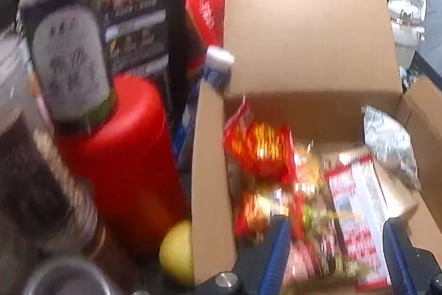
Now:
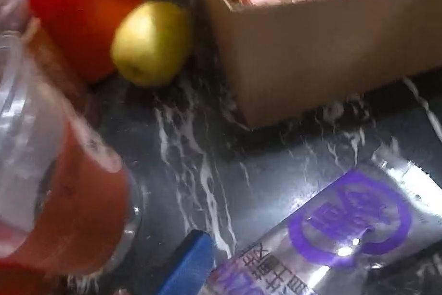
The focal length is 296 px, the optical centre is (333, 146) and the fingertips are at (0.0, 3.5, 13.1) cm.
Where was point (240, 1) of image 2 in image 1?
[258, 237]
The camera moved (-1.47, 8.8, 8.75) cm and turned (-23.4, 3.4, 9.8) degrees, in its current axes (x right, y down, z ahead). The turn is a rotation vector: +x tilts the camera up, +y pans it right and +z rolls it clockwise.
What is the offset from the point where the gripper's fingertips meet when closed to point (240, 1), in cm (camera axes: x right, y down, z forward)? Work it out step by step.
In image 1: (258, 237)
Lens distortion: too large to triangulate
Estimated depth ~ 17.9 cm
Right of the camera ~ -6.4 cm
Down from the camera ~ -10.0 cm
Offset = (right, down, depth) - fingertips = (-6.4, -10.0, 17.9) - (0.0, 3.5, 13.1) = (-6.4, -13.5, 4.8) cm
If I closed now, would that point be between the fingertips? no
